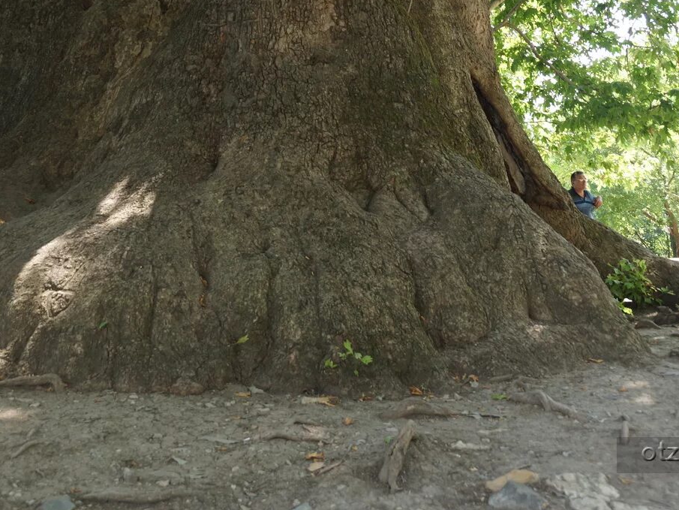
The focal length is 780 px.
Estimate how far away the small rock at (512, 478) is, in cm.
295.1
